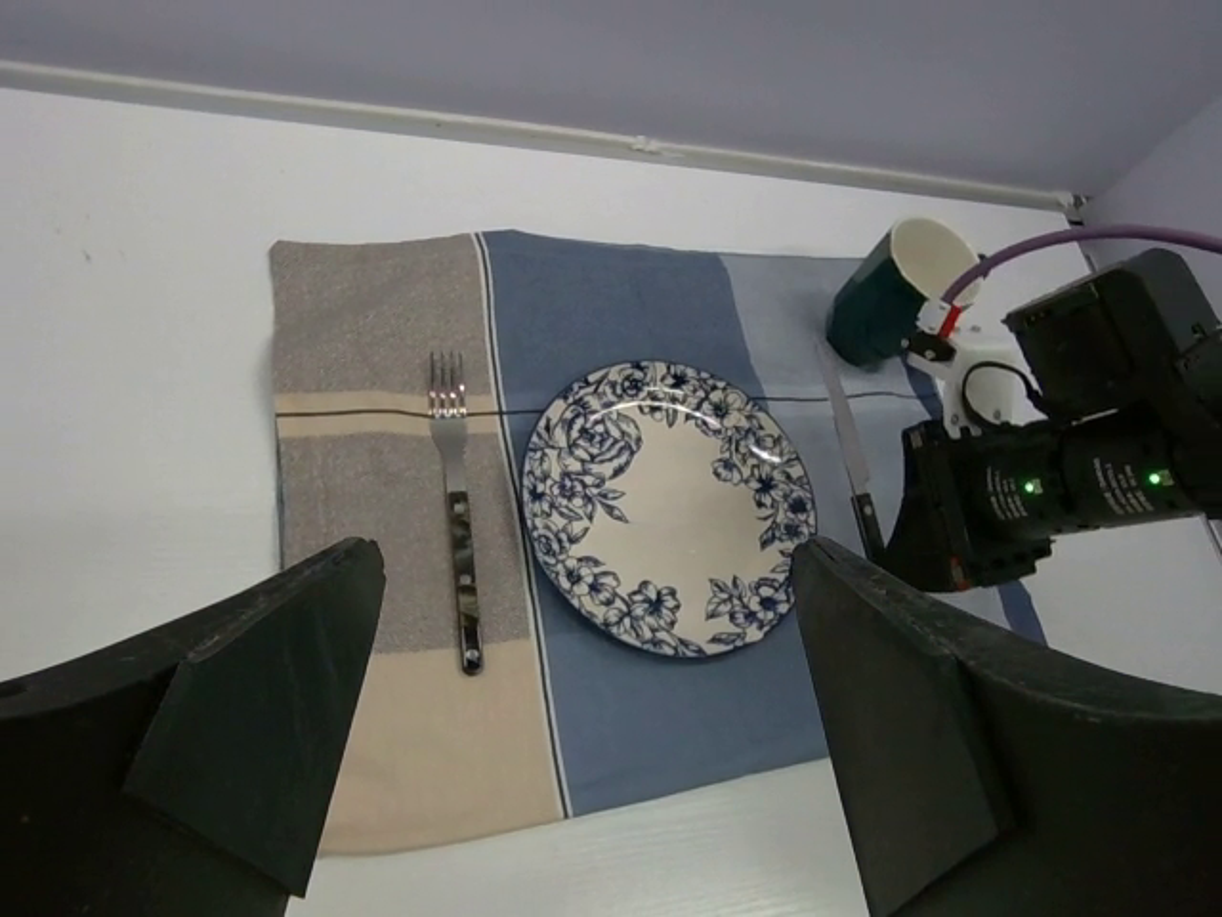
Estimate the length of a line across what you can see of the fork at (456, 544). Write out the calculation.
Real span ≈ 21.4 cm
Endpoints: (443, 353), (466, 673)
Span in pixels = √((466 - 443)² + (673 - 353)²) = 321 px
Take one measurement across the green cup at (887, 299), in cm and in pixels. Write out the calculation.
Real span ≈ 12.4 cm
Endpoints: (840, 356), (946, 228)
Span in pixels = √((946 - 840)² + (356 - 228)²) = 166 px
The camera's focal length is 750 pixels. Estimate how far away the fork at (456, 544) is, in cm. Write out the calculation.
Depth = focal length × real span / span in pixels = 750 × 21.4 / 321 = 50.0 cm
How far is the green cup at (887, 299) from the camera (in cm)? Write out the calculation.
Depth = focal length × real span / span in pixels = 750 × 12.4 / 166 = 56.0 cm
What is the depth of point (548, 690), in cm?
45.1
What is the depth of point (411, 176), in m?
0.575
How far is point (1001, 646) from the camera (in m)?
0.088
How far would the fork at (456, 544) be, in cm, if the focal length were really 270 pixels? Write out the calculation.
Depth = focal length × real span / span in pixels = 270 × 21.4 / 321 = 18.0 cm
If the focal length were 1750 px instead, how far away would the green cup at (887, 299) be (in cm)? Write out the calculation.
Depth = focal length × real span / span in pixels = 1750 × 12.4 / 166 = 130.7 cm
